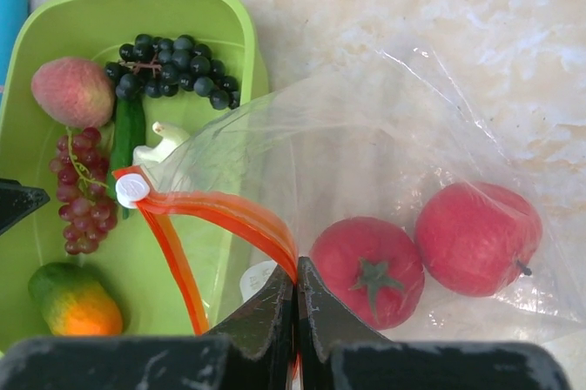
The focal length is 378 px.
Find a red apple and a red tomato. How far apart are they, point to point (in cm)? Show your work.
Red apple: at (477, 237), depth ≈ 23.7 cm
Red tomato: at (368, 271), depth ≈ 24.2 cm
Gap in the image plane ≈ 7.2 cm
Depth gap = 24.2 - 23.7 = 0.5 cm
Distance = sqrt(gap in the image plane^2 + depth gap^2) = sqrt(7.2^2 + 0.5^2) = 7.2 cm
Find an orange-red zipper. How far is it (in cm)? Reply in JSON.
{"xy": [226, 213], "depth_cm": 13.0}
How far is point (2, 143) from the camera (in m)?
0.37
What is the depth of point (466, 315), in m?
0.29
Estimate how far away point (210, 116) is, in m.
0.38
